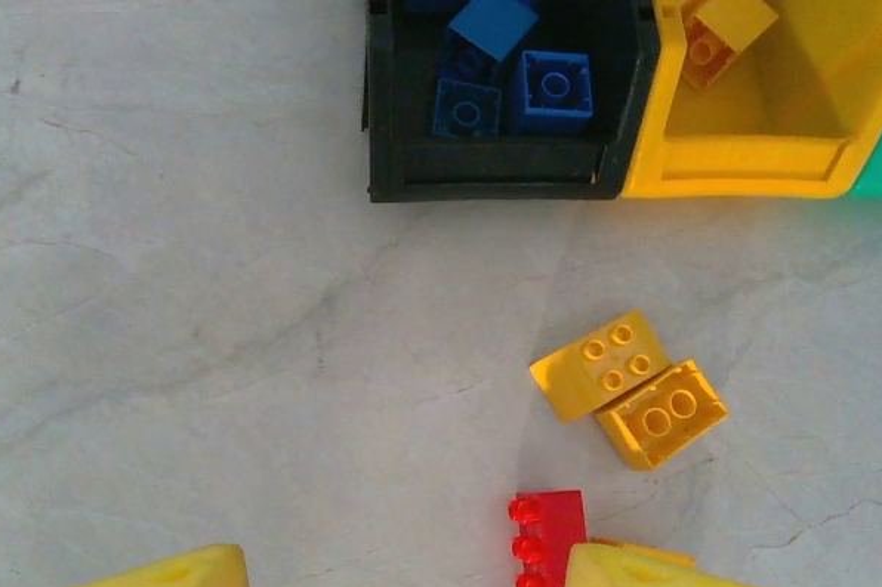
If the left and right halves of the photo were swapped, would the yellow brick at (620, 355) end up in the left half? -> Yes
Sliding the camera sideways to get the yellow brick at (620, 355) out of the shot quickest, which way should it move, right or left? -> Left
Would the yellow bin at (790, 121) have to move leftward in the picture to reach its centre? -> Yes
